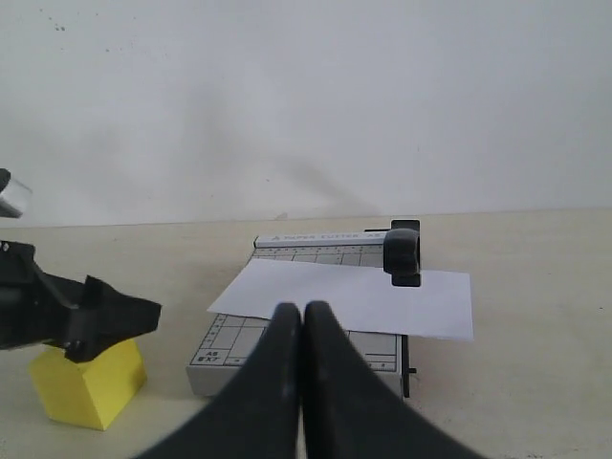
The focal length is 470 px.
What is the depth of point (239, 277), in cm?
51.9
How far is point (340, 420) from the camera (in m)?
0.069
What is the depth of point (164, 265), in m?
0.657
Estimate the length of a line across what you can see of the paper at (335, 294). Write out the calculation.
True span ~ 24.2 cm
Edges: (230, 285), (471, 307)
Apparent span = sqrt((471 - 230)**2 + (307 - 285)**2) = 242 px
